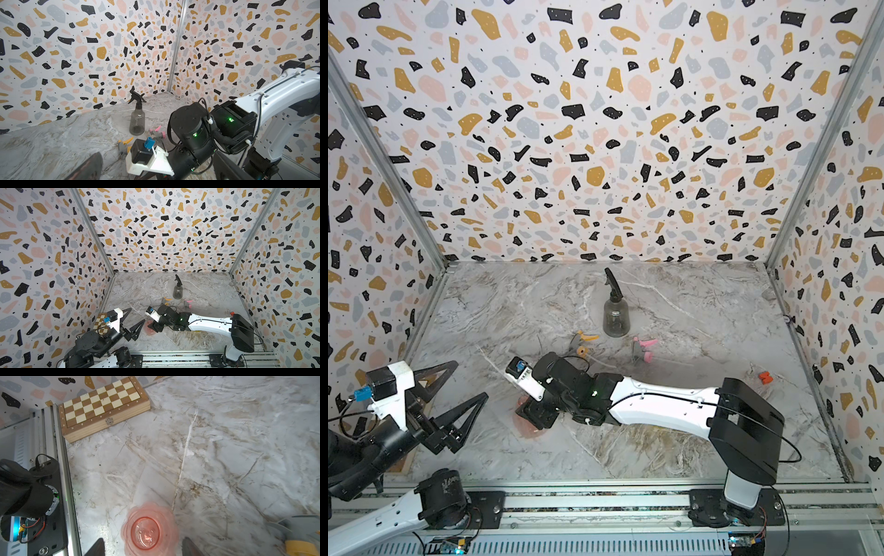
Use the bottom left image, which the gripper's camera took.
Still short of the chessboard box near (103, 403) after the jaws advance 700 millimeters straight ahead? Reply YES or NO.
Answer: NO.
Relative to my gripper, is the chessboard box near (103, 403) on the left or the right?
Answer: Left.
